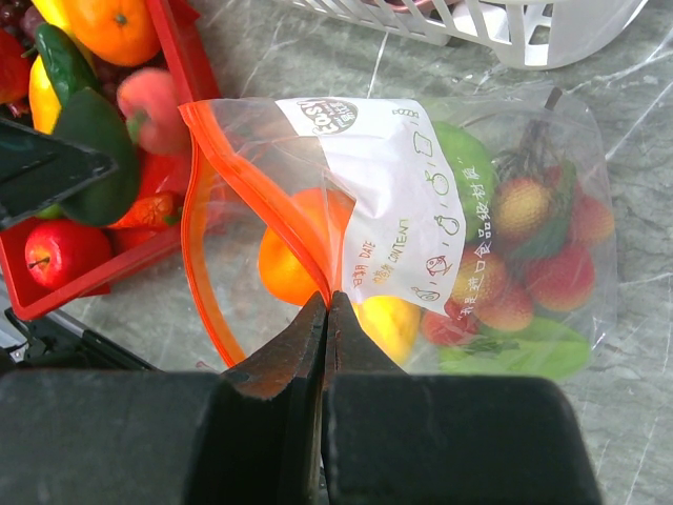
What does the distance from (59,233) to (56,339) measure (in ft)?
0.541

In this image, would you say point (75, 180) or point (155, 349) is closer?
point (75, 180)

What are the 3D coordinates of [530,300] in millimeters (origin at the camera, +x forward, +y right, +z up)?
(273, 123, -33)

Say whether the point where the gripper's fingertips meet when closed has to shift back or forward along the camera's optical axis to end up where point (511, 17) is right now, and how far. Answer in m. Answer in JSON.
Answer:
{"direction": "forward", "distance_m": 0.064}

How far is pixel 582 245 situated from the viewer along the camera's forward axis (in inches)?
11.10

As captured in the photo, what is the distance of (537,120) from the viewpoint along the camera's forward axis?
299mm

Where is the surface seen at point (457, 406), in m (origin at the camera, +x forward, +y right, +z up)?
(0.032, 0.009, -0.012)

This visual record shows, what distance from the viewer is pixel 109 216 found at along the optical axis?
0.969 feet

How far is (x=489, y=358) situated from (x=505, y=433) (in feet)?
0.914

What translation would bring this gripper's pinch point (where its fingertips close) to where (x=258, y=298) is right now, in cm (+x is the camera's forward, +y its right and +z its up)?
(25.5, -7.9, -2.8)

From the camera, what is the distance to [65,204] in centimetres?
27.5

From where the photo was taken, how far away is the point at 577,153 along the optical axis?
11.44 inches

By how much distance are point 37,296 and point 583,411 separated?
20.55 inches

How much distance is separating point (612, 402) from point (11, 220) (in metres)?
0.403

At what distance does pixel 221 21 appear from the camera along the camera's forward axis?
1.347 ft

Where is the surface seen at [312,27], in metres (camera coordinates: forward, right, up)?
(0.374, -0.029, 0.203)

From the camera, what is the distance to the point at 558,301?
277 millimetres

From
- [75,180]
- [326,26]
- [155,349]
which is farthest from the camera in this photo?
[155,349]

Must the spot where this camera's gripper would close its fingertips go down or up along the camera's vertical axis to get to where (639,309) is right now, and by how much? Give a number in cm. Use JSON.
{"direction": "down", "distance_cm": 2.3}

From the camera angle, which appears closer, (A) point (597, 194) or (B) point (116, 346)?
(A) point (597, 194)

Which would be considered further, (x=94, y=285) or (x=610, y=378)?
(x=94, y=285)

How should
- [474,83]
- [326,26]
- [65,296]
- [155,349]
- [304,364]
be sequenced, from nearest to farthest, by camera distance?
[304,364]
[474,83]
[326,26]
[65,296]
[155,349]

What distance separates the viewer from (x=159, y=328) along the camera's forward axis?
45.4cm

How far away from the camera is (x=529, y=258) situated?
0.889 feet

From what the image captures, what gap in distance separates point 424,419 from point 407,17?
0.306 meters

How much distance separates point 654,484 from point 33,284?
0.581 m

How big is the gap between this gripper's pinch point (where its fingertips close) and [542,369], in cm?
20.9
